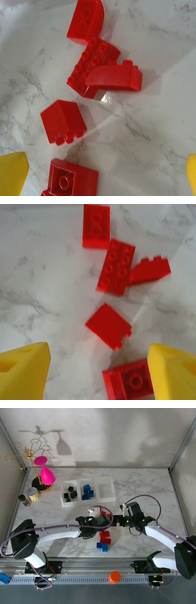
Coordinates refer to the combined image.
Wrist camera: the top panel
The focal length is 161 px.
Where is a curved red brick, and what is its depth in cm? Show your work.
Pixel: (114, 77)
Edge pixels: (89, 74), (142, 76)
Apparent size = sqrt((142 - 89)**2 + (76 - 74)**2) = 53 px
Real size ~ 5.2 cm
Distance from the camera = focal length * real size / apparent size = 161 * 5.2 / 53 = 15.8 cm
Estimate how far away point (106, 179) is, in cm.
17.0
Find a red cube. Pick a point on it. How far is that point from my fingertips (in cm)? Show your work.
Where the fingertips would meet: at (107, 161), depth ~ 9.3 cm
Red cube: at (62, 120), depth ~ 16.8 cm
Ahead = object depth - fingertip depth = 16.8 - 9.3 = 7.5 cm
Right of the fingertips ~ -4.6 cm
Down from the fingertips ~ -1.4 cm
Distance = sqrt(ahead**2 + right**2 + down**2) = sqrt(7.5**2 + (-4.6)**2 + (-1.4)**2) = 8.9 cm
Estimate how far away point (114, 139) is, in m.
0.171
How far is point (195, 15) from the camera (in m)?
0.146
